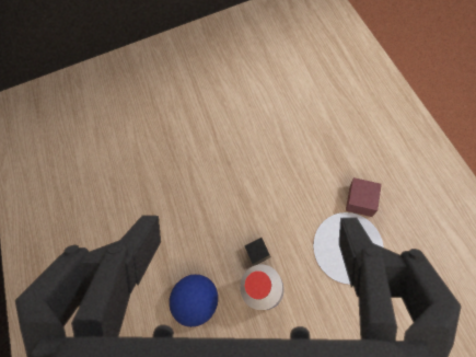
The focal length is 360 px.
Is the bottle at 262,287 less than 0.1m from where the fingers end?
nope
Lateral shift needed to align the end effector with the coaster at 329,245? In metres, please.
right by 0.09m
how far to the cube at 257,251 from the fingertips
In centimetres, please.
around 40cm
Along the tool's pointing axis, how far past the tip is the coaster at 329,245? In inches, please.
around 13in
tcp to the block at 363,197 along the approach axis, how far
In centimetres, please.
around 35cm
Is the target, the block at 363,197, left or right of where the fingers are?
right
